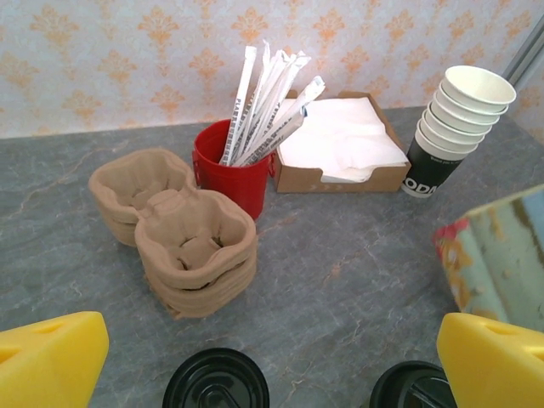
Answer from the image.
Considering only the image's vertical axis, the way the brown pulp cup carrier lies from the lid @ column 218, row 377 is up.
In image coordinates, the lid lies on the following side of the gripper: left.
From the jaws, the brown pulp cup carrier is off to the left as seen in the photo.
